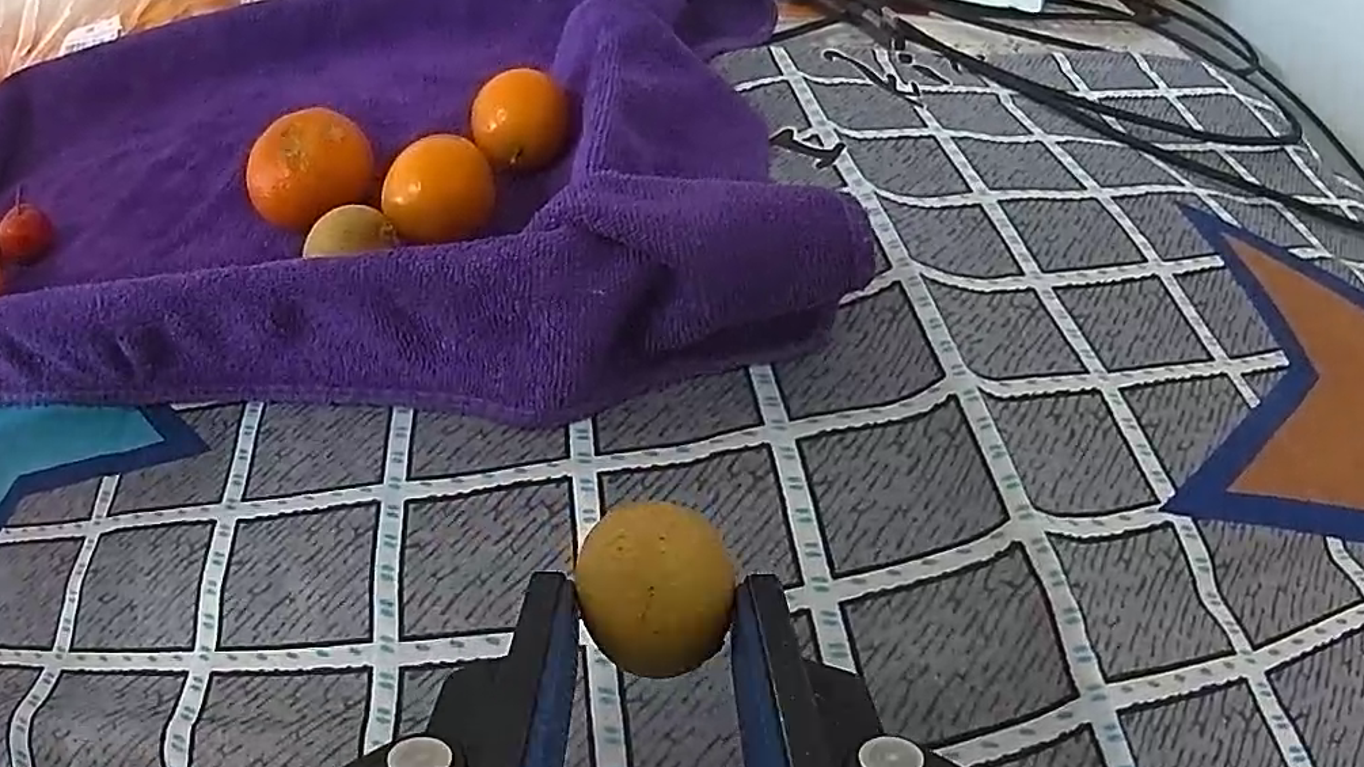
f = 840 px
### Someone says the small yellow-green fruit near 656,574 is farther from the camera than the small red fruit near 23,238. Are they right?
no

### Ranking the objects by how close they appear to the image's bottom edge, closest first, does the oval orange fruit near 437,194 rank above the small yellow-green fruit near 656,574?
no

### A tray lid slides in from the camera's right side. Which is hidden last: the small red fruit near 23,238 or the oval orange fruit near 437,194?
the small red fruit

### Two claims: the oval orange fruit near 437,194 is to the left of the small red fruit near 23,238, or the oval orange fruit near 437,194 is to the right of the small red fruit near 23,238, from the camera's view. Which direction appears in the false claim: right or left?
left

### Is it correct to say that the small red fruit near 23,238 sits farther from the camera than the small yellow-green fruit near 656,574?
yes

